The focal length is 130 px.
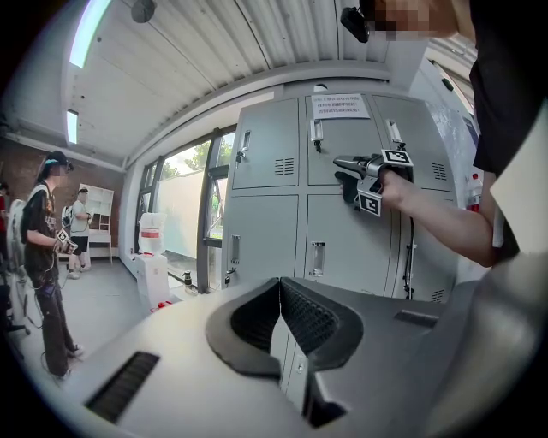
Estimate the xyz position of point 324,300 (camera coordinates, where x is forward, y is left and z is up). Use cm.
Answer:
(6.7, -2.9, -5.1)

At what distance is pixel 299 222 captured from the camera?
0.395 meters

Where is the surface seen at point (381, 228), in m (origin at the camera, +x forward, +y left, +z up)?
(0.318, -0.310, -0.038)

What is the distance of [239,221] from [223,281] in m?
0.242

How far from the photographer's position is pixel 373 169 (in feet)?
0.726

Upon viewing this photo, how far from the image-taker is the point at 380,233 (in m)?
0.318

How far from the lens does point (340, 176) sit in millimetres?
336

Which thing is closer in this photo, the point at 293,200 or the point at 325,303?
the point at 325,303

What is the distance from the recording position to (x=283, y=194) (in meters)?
0.420

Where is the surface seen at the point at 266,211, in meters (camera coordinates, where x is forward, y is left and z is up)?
(0.433, 0.032, 0.015)

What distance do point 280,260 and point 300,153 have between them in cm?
36.6

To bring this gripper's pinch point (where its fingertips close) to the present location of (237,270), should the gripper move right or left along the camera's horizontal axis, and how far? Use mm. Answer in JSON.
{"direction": "left", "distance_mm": 150}

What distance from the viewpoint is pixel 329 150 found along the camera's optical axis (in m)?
0.386

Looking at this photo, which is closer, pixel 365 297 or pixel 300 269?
pixel 365 297

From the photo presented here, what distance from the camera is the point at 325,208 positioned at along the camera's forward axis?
375 mm

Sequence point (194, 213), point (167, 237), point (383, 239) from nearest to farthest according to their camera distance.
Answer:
point (383, 239), point (194, 213), point (167, 237)

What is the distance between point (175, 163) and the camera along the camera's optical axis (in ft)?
6.124

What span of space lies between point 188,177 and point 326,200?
6.708 ft

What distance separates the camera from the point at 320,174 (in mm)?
389

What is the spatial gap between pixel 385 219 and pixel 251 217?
0.433m

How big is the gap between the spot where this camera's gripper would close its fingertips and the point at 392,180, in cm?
27.3

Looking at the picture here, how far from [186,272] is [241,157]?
5.395 ft

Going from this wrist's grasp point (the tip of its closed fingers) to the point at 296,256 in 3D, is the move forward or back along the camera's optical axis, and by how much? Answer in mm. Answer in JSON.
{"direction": "forward", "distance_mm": 277}

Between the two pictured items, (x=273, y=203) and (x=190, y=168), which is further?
(x=190, y=168)

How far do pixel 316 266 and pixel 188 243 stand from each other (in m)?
1.811

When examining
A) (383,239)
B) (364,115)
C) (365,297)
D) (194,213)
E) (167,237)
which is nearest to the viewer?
(365,297)

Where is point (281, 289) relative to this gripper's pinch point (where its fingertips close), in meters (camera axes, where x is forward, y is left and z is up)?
(-0.011, 0.004, -0.008)
